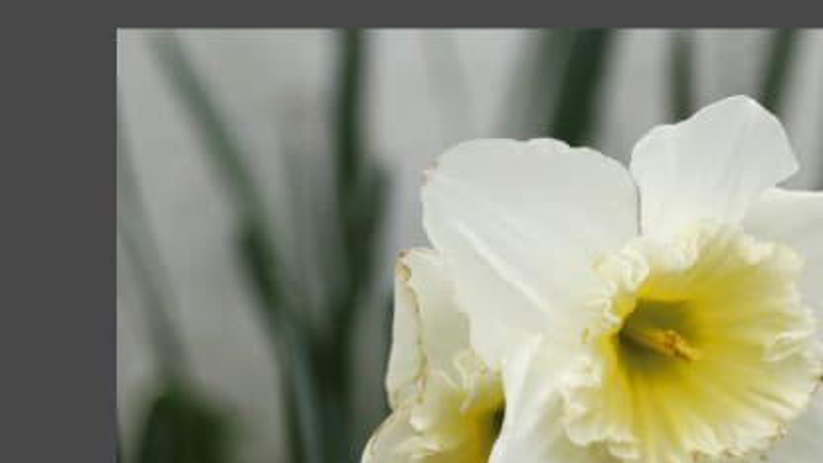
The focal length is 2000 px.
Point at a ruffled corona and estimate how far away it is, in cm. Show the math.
Pixel: (693, 353)
Edges: (578, 444), (796, 254)
Size in the image = √((796 - 578)² + (444 - 254)²) = 289 px
Physical size ≈ 5.3 cm
Depth = focal length · physical size / size in the image = 2000 · 5.3 / 289 = 36.7 cm
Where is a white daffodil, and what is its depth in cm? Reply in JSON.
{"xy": [655, 335], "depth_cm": 37.6}
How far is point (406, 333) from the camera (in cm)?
35.3
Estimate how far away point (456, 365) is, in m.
0.358
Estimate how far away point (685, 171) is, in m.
0.367
